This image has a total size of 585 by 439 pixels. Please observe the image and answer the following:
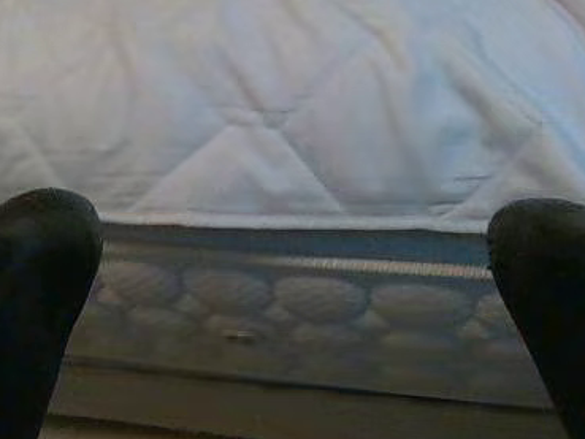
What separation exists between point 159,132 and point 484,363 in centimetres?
29.5

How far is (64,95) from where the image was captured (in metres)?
0.423

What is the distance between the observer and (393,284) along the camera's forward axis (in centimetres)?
43.1

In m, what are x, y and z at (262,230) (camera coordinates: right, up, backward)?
(-0.019, -0.007, -0.398)

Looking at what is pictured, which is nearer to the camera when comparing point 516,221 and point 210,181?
point 516,221

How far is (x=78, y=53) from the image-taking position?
0.433m

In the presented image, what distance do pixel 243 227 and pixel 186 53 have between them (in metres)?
0.124

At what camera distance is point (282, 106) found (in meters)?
0.391

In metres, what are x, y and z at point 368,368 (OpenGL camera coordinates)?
(0.061, -0.120, -0.540)

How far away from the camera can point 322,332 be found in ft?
1.631

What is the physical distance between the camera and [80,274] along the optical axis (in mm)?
92

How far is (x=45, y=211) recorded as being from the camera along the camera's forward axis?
0.285ft

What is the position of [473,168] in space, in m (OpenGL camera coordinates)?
(0.100, 0.028, -0.364)

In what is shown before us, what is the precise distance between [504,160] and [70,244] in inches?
12.23

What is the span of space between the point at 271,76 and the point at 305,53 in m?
0.026

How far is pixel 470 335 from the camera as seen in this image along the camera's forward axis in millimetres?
468

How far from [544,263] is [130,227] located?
35.0cm

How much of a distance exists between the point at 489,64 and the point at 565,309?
0.314m

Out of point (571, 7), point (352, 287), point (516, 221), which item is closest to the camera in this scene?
point (516, 221)

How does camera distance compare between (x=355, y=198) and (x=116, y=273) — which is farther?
(x=116, y=273)

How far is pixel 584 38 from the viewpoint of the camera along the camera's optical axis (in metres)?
0.369

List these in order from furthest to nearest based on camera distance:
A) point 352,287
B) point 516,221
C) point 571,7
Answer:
point 352,287 → point 571,7 → point 516,221
